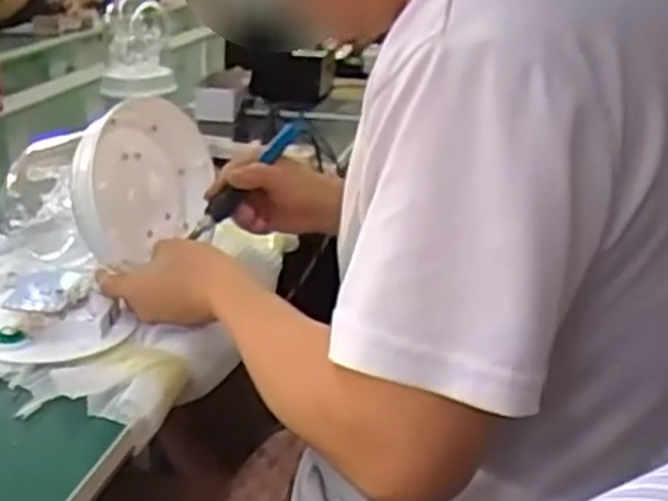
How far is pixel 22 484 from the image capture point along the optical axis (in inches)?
19.07

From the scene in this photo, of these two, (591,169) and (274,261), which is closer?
(591,169)

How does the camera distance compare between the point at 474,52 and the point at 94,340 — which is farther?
the point at 94,340

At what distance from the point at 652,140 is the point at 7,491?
40.5 centimetres

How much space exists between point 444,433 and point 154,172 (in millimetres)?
386

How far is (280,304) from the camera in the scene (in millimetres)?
601

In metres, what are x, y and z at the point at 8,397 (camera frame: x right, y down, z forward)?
(-0.232, 0.105, 0.565)

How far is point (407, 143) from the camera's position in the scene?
0.452 meters

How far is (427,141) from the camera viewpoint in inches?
17.44

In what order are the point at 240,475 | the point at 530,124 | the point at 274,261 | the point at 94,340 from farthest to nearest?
the point at 274,261, the point at 240,475, the point at 94,340, the point at 530,124

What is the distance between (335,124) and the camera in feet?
4.373

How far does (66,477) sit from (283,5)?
57.6 centimetres

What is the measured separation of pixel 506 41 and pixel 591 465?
0.277 m

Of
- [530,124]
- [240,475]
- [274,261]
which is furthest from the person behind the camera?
[274,261]

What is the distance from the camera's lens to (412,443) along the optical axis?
459 millimetres

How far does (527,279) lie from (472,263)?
0.090 feet

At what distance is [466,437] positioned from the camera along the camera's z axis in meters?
0.461

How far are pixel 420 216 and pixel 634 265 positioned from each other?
5.02 inches

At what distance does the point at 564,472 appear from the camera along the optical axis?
0.561 metres

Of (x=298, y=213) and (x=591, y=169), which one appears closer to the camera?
(x=591, y=169)

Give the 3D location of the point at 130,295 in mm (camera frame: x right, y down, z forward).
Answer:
(-165, 36, 664)

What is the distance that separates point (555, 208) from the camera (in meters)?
0.448

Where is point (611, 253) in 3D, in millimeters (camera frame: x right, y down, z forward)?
(141, 4, 485)
